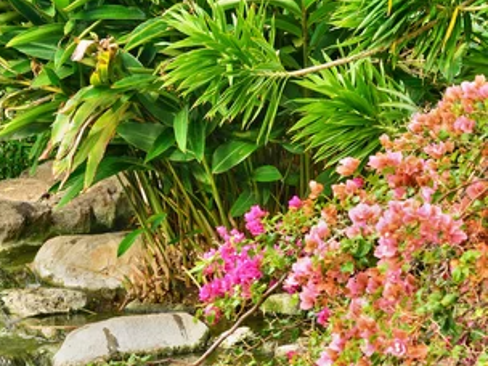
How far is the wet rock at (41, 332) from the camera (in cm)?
949.2
